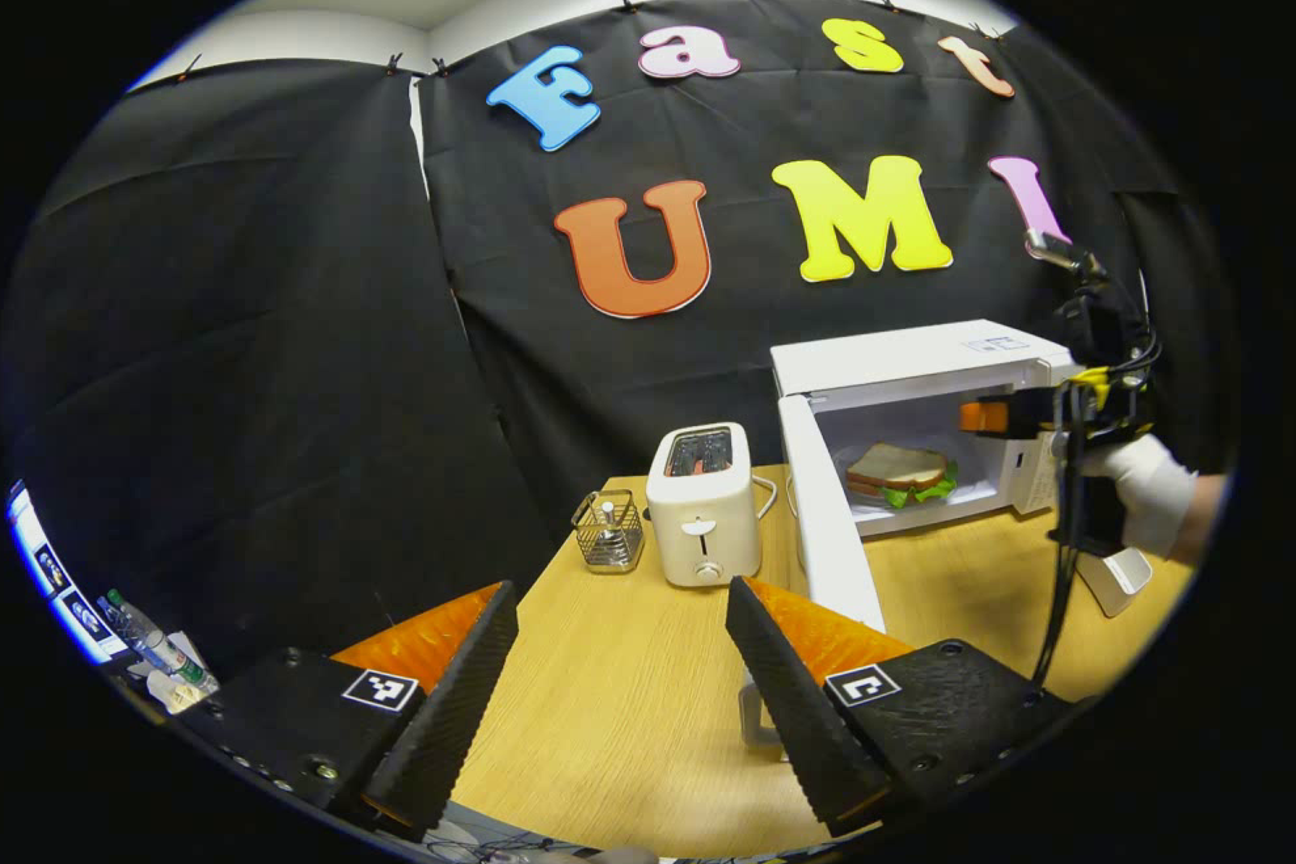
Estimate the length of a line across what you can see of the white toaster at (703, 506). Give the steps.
True size ≈ 11.3 cm
Opposite edges: (649, 516), (755, 498)
Size in pixels = √((755 − 649)² + (516 − 498)²) = 108 px
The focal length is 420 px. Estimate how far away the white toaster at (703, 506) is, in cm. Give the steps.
Distance = focal length × true size ÷ size in pixels = 420 × 11.3 ÷ 108 = 43.9 cm
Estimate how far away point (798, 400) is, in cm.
37.6
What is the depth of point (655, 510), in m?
0.426
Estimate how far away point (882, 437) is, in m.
0.567
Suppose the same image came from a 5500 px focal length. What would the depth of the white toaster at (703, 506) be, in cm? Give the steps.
Distance = focal length × true size ÷ size in pixels = 5500 × 11.3 ÷ 108 = 575.5 cm
